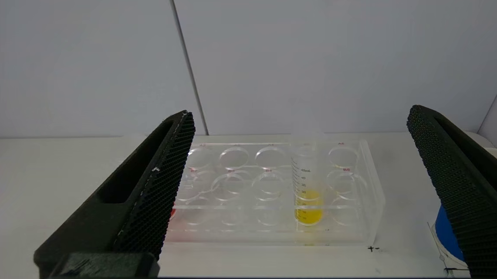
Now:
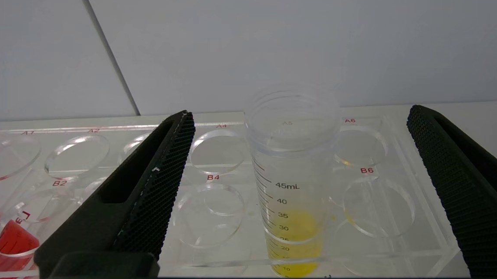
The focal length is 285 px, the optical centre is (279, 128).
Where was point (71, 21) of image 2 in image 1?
[179, 79]
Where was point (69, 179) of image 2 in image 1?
hidden
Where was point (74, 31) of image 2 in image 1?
[179, 84]
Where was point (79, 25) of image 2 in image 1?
[183, 81]
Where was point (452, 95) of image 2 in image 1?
hidden
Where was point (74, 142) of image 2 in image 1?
hidden
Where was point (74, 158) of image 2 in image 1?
hidden
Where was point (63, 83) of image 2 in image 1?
[165, 113]
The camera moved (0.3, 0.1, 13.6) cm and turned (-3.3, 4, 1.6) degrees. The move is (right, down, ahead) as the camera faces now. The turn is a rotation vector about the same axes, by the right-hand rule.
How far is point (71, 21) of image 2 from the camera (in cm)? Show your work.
In image 1: (179, 79)
Lens distortion: small
With the camera's turn undone = (179, 79) rotated by (3.3, -4, -1.6) degrees = (153, 64)
Parallax in x = 153 - 71 = 82 px
Pixels from centre = 153 - 279 = -126 px
Depth = (focal length × move right - pixels from centre × move ahead) / parallax = (285 × 0.3 - (-126) × 13.6) / 82 = (85.5 - (-1713.6)) / 82 = 1799.1 / 82 = 21.9 cm
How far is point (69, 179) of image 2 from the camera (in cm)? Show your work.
In image 1: hidden, so can't triangulate
Depth ≈ 22.1 cm
